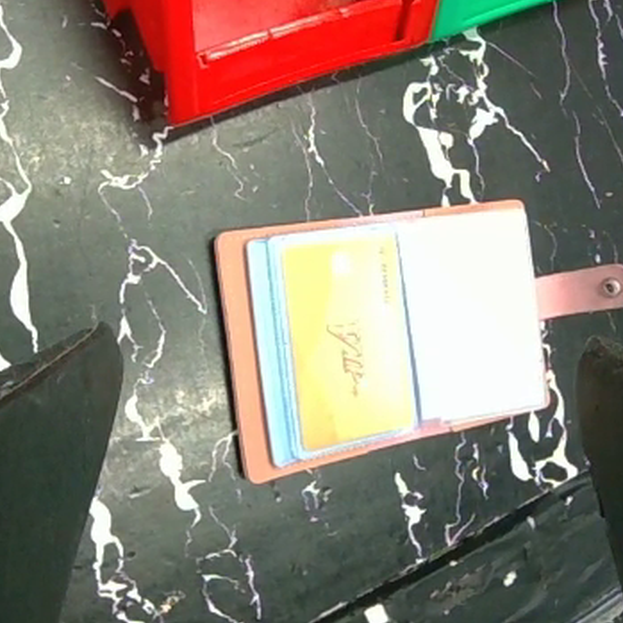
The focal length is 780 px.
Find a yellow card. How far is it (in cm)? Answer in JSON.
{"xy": [343, 290], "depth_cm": 33.2}
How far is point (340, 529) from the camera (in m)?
0.340
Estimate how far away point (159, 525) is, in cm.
30.5
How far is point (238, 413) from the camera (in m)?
0.314
